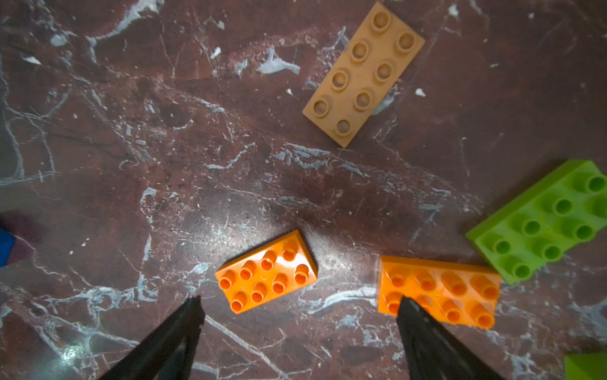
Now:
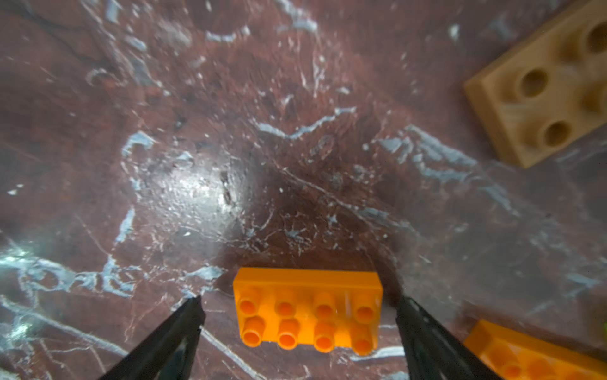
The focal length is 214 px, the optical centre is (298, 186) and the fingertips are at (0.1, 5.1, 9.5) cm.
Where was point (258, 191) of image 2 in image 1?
[217, 204]
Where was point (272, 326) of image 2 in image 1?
[247, 293]
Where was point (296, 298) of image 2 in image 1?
[252, 266]
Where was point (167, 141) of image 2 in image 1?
[163, 188]
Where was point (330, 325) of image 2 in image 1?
[279, 276]
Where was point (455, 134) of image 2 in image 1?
[312, 140]
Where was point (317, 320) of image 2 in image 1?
[271, 276]
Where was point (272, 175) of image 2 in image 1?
[222, 192]
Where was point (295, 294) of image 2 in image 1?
[250, 263]
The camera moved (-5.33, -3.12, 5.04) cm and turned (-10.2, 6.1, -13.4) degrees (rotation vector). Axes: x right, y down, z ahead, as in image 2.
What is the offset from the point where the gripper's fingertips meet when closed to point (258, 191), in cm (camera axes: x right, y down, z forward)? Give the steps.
Match in image 1: (217, 204)
Lens distortion: small
Corrected for the turn = (217, 204) rotated by (10.2, -6.1, 13.4) degrees = (191, 143)
Parallax in x = 191 - 258 = -67 px
Pixels from centre = 191 - 298 = -107 px
Depth = (focal length * move right - pixels from centre * move ahead) / parallax = (214 * (-5.33) - (-107) * 5.04) / (-67) = (-1140.62 - (-539.28)) / (-67) = -601.34 / (-67) = 9.0 cm
Right of the camera = (x - centre x) * depth / focal length = (258 - 298) * 9.0 / 214 = -1.7 cm
Down from the camera = (y - centre y) * depth / focal length = (191 - 186) * 9.0 / 214 = 0.2 cm
Offset = (right, down, depth) - fingertips = (-1.7, 0.2, 9.0) - (0.1, 5.1, 9.5) = (-1.8, -4.9, -0.5) cm
Is that point where the fingertips would close? no
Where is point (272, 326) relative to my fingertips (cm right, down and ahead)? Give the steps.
Match in image 1: (247, 293)
Lens distortion: small
Corrected for the turn = (247, 293) rotated by (10.2, -6.1, 13.4) degrees = (208, 236)
Parallax in y = 236 - 326 = -90 px
Pixels from centre = 236 - 186 = 50 px
Depth = (focal length * move down - pixels from centre * move ahead) / parallax = (214 * (-3.12) - 50 * 5.04) / (-90) = (-667.68 - 252) / (-90) = -919.68 / (-90) = 10.2 cm
Right of the camera ≈ -1.2 cm
Down from the camera ≈ 6.2 cm
Offset = (right, down, depth) - fingertips = (-1.2, 6.2, 10.2) - (0.1, 5.1, 9.5) = (-1.3, 1.1, 0.7) cm
Is that point where the fingertips would close? maybe
